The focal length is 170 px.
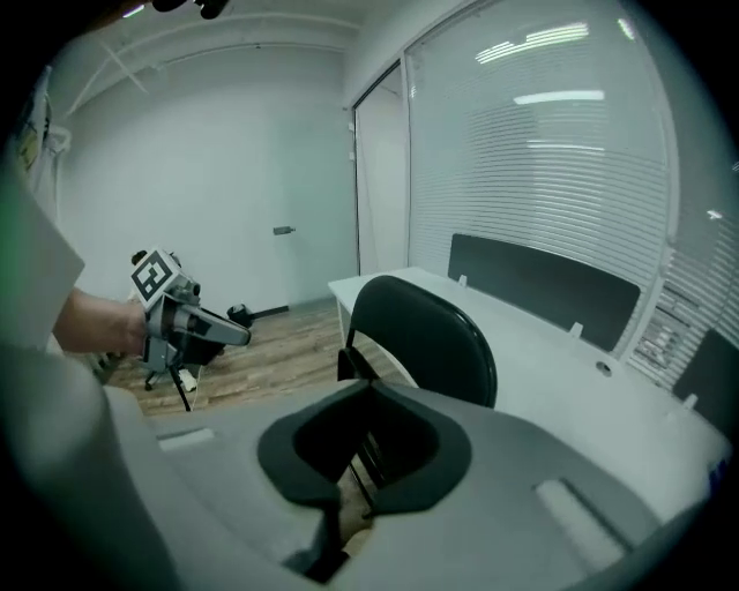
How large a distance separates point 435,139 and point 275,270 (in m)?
1.868

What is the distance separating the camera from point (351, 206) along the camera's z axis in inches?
71.37

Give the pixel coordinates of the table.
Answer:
[577, 346]

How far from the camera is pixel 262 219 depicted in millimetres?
1531

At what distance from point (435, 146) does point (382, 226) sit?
4.242 feet

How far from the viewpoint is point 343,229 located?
1877 mm

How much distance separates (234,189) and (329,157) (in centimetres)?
101.9

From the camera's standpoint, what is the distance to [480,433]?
0.050 meters

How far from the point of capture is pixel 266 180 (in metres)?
1.389

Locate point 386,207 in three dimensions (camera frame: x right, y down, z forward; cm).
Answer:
(17.3, -102.5, 188.6)

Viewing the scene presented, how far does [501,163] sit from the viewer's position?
516 millimetres

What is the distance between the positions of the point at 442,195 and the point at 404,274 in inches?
19.38

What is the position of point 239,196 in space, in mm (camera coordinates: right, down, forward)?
(-1309, -984, 1351)

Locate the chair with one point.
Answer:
[427, 330]

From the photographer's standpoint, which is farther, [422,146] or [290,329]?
[290,329]

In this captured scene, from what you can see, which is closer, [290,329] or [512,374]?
[512,374]

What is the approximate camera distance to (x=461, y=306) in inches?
25.64

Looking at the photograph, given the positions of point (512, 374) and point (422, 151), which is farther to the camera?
point (422, 151)

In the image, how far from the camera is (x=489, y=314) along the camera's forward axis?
1.922 feet
